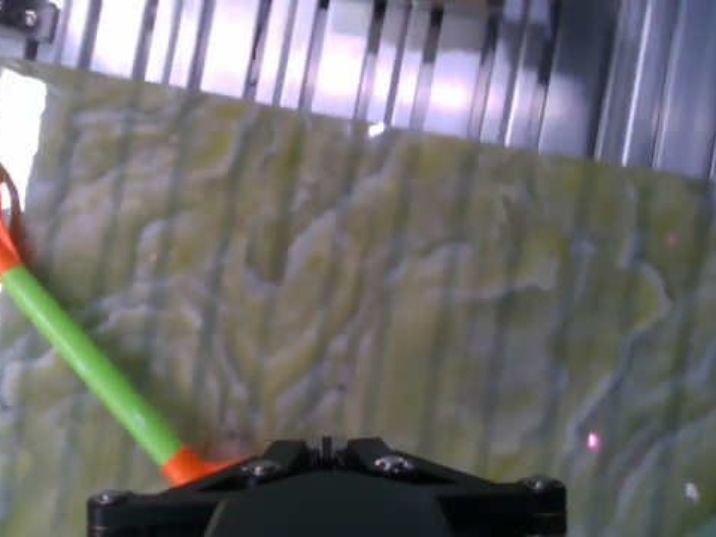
Camera distance of point (325, 278)? Tell me briefly. -> About 46.4 centimeters from the camera.
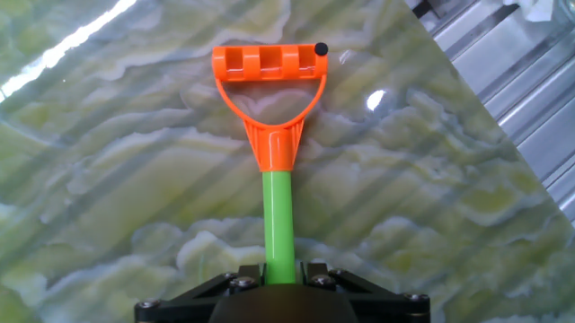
Camera distance of point (67, 168)? Tell me briefly. -> About 27.4 centimeters from the camera.
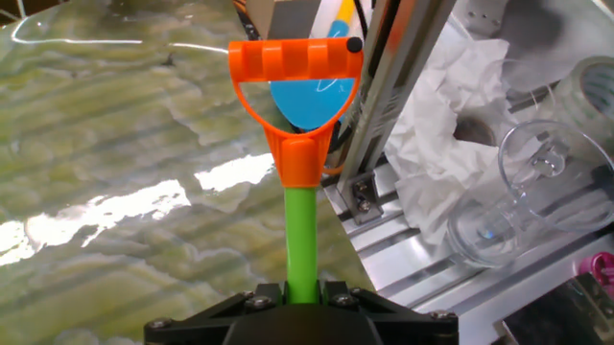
Camera distance of point (43, 241)? Tell me briefly. -> About 37.6 centimeters from the camera.
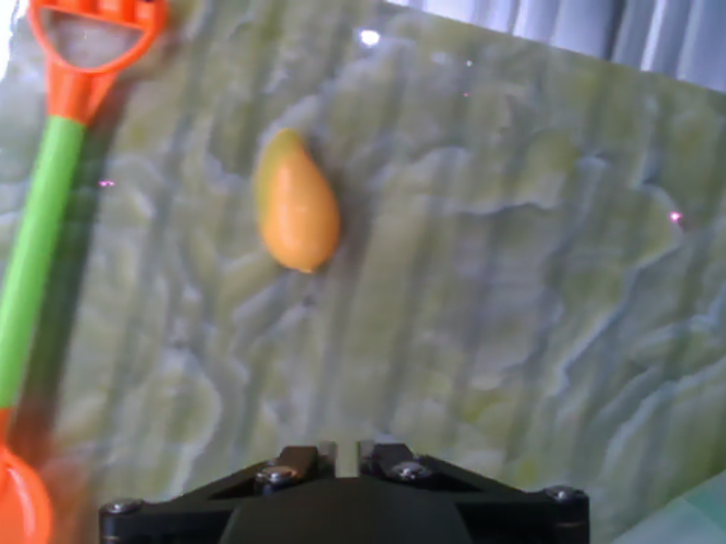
Camera distance of point (484, 38)? Tell me briefly. -> About 41.1 centimeters from the camera.
